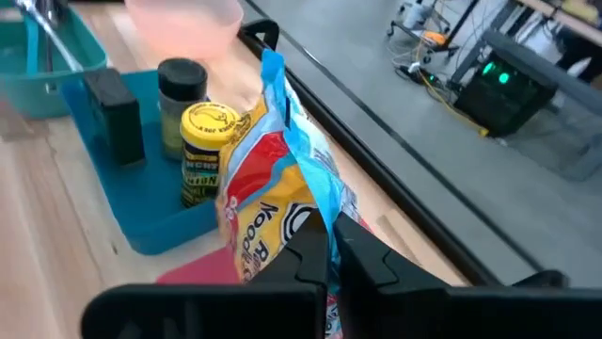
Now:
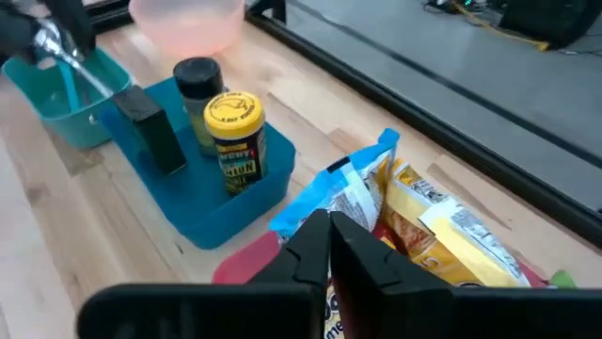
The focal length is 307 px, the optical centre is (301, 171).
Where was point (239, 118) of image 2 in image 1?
[217, 130]
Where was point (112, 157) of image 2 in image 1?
[61, 134]
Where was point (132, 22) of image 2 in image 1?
[121, 2]
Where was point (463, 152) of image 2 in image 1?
[410, 210]
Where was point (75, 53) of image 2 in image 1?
[50, 15]
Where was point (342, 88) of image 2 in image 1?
[315, 125]
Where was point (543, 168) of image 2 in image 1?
[467, 237]
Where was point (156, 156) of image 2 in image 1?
[114, 145]
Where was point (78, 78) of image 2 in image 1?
[45, 42]
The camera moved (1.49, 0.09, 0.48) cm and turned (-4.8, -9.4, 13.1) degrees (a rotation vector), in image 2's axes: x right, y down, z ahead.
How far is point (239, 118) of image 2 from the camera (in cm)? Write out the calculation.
Match in image 1: (217, 130)
Lens distortion: small
Without the rotation = (217, 130) rotated by (4.8, 9.4, -13.1) degrees = (258, 120)
Disparity in x = 258 - 239 = 19 px
Pixels from centre = 258 - 301 = -43 px
Depth = (focal length * move right - pixels from centre * move ahead) / disparity = (307 * 1.49 - (-43) * 0.48) / 19 = (457.43 - (-20.64)) / 19 = 478.07 / 19 = 25.2 cm
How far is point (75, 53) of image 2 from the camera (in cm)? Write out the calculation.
Match in image 1: (50, 15)
Lens distortion: small
Without the rotation = (50, 15) rotated by (4.8, 9.4, -13.1) degrees = (90, 54)
Disparity in x = 90 - 75 = 15 px
Pixels from centre = 90 - 301 = -211 px
Depth = (focal length * move right - pixels from centre * move ahead) / disparity = (307 * 1.49 - (-211) * 0.48) / 15 = (457.43 - (-101.28)) / 15 = 558.71 / 15 = 37.2 cm
